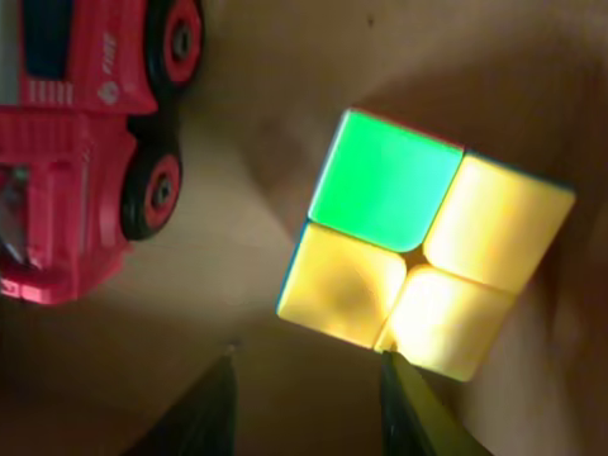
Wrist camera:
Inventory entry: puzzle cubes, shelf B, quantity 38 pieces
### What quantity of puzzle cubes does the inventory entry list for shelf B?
The entry lists 38 pieces.

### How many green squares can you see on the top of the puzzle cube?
Just one

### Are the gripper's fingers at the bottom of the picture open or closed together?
They are open, with a clear gap between them.

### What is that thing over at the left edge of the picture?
It is a red toy fire truck with black tires.

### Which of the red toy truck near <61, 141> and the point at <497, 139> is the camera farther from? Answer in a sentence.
The point at <497, 139> sits farther back.

